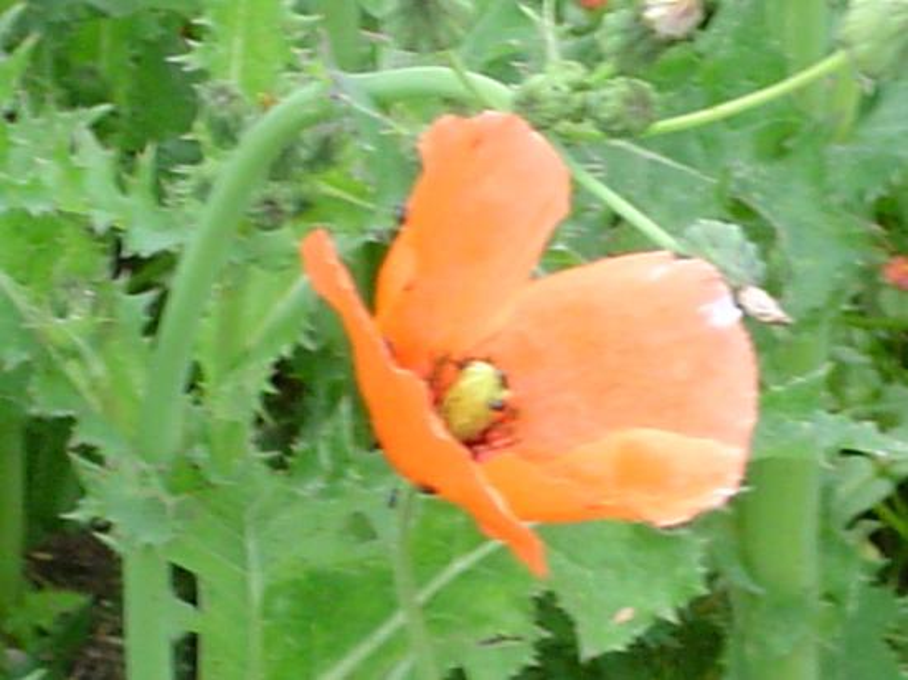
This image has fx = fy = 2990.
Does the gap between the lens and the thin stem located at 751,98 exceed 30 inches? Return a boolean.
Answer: false
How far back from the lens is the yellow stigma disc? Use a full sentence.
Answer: From the lens, the yellow stigma disc is about 13.5 inches away.
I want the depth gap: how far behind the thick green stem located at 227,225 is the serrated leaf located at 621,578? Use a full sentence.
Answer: Seen from the camera, the serrated leaf located at 621,578 lies further off than the thick green stem located at 227,225 by about 2.2 inches.
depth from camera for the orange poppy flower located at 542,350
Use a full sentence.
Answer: The estimated depth of the orange poppy flower located at 542,350 from the camera is 13.7 inches.
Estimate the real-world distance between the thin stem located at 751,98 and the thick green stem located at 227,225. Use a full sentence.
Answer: Taking depth into account, the thin stem located at 751,98 and the thick green stem located at 227,225 are 2.4 inches apart.
